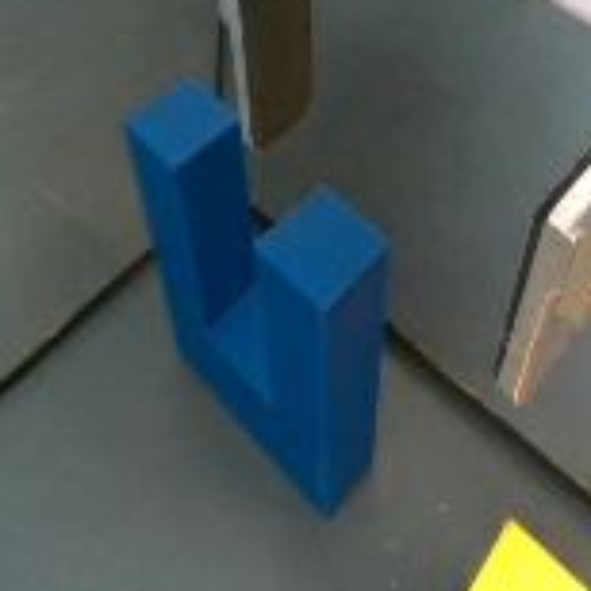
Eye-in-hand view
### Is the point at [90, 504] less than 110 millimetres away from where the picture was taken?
No

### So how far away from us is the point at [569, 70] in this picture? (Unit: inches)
9.9 inches

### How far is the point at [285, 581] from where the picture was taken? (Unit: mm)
234 millimetres

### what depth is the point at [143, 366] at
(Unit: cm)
29.2 centimetres

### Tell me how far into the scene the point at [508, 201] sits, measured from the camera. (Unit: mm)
261 millimetres

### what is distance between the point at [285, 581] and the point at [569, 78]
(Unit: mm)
197 millimetres

